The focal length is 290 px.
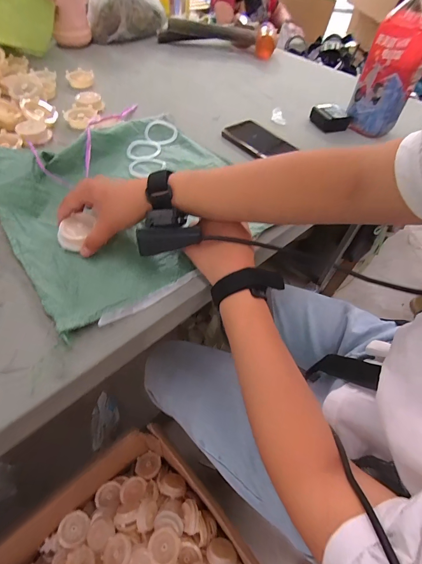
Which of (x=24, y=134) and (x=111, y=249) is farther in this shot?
(x=24, y=134)

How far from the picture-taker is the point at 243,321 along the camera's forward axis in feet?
0.997

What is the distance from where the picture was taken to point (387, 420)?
22.9 centimetres

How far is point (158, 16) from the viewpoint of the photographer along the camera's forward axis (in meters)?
0.869

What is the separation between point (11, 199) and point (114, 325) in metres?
0.221

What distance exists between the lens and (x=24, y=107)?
53.7 centimetres

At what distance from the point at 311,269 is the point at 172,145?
27.35 inches

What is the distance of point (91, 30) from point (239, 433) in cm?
99.9

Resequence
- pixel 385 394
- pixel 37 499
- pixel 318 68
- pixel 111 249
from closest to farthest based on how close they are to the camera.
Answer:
1. pixel 385 394
2. pixel 111 249
3. pixel 37 499
4. pixel 318 68

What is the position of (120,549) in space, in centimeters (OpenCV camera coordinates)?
(-16.7, 49.5, 49.5)

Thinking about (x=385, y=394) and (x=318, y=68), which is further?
(x=318, y=68)

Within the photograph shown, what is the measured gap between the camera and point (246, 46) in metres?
0.874

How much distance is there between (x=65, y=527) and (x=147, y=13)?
1.239 meters

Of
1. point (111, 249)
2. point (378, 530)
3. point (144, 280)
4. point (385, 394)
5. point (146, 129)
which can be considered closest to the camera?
point (378, 530)

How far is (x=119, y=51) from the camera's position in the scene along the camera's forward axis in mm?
813

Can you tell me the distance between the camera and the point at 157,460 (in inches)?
25.78

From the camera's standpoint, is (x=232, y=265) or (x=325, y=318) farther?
(x=325, y=318)

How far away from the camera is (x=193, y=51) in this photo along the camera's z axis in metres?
0.856

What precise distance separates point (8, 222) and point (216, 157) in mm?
329

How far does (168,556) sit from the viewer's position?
0.501 metres

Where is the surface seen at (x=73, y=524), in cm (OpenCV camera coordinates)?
(-28.1, 49.5, 55.0)

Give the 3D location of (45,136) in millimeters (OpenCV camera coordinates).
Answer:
(-287, -246, 530)

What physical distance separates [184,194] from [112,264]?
0.122m
